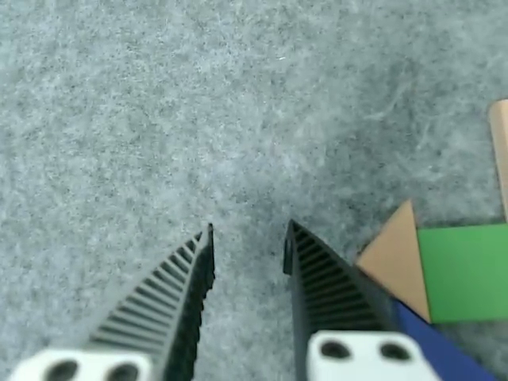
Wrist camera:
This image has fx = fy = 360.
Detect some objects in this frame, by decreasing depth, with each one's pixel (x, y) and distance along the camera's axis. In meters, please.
- wooden triangle block: [392, 259]; 0.141 m
- green block: [465, 269]; 0.138 m
- blue block: [447, 360]; 0.132 m

